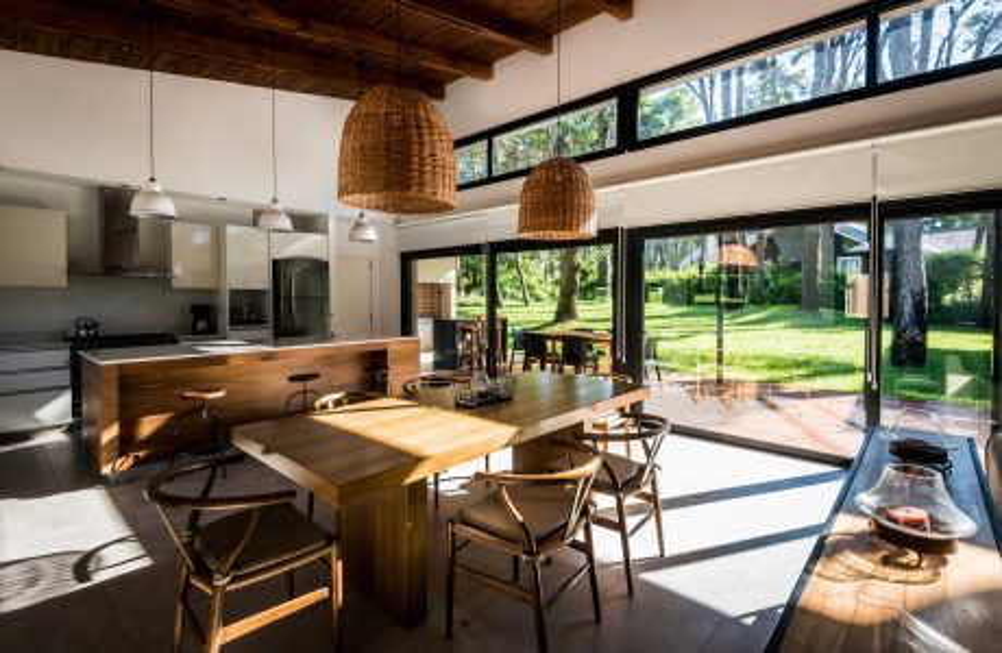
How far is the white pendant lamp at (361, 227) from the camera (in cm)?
521.9
